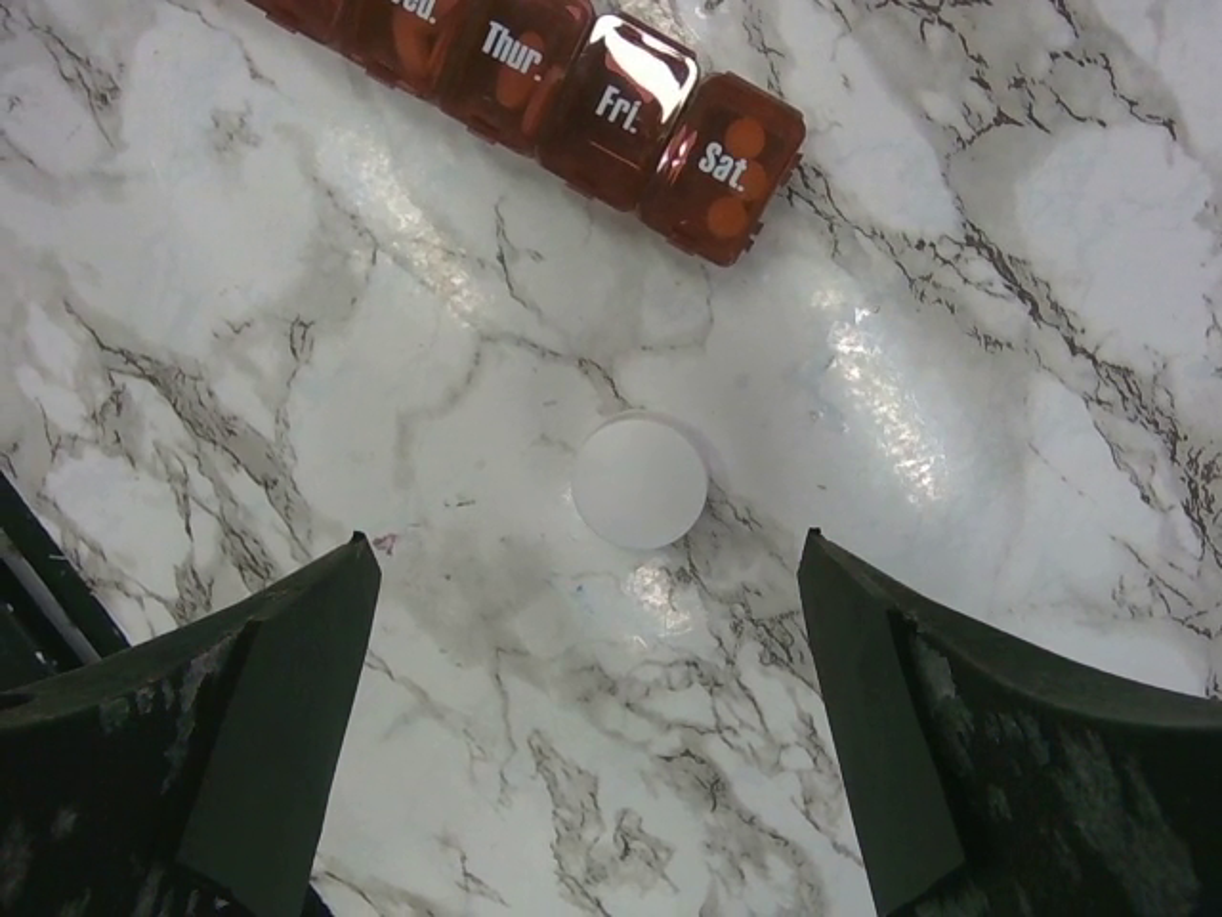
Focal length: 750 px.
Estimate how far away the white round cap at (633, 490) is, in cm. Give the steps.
Physical span ≈ 3.9 cm
Opposite edges: (599, 534), (681, 431)
Span in pixels = √((681 - 599)² + (534 - 431)²) = 132 px
Distance = focal length · physical span / span in pixels = 750 · 3.9 / 132 = 22.2 cm
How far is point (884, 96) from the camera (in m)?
0.191
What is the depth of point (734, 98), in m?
0.174
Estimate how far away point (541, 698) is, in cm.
24.8
